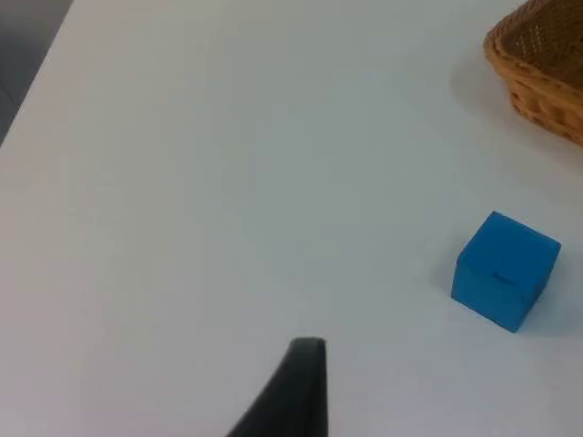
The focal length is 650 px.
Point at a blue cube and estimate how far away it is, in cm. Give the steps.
Position in the image: (504, 269)
Edges: (477, 313), (527, 227)
Apparent size = √((527 − 477)² + (313 − 227)²) = 99 px
Actual size ≈ 6.7 cm
Depth = focal length × actual size / apparent size = 650 × 6.7 / 99 = 44.0 cm
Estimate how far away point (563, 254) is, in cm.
47.5
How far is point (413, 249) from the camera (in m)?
0.48
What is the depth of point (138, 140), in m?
0.56
